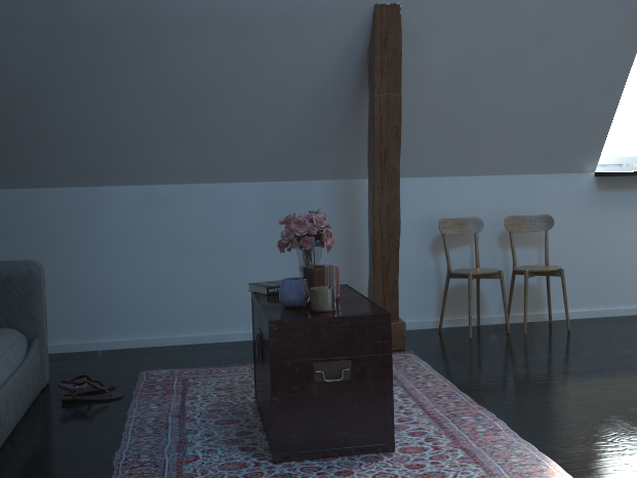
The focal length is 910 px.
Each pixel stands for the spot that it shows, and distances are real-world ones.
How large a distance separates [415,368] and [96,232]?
209 centimetres

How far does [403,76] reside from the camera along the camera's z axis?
16.7ft

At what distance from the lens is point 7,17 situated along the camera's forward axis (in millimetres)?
4572

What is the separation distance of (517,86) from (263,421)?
2680 millimetres

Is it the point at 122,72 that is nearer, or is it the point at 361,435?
the point at 361,435

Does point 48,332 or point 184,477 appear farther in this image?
point 48,332

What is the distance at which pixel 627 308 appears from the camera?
5.87m

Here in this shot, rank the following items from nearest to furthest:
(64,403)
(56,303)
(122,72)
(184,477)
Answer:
(184,477), (64,403), (122,72), (56,303)

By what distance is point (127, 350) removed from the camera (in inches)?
212

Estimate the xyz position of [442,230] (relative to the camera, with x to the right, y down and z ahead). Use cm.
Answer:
(76, -5, 550)

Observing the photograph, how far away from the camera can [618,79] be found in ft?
17.3

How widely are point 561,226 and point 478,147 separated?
0.81 metres

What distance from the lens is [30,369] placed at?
4.10 m

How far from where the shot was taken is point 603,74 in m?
5.23

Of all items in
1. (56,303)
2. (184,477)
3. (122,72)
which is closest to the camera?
(184,477)

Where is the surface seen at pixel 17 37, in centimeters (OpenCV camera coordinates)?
(-149, -100, 465)

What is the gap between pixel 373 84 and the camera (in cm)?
483

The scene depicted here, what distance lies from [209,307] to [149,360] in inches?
23.1

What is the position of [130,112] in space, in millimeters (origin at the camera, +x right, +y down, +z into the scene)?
(-1014, -689, 5041)

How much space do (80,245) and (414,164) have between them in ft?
6.64

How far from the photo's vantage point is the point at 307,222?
3702 mm

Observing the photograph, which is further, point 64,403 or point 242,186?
point 242,186

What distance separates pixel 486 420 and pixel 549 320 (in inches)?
92.3
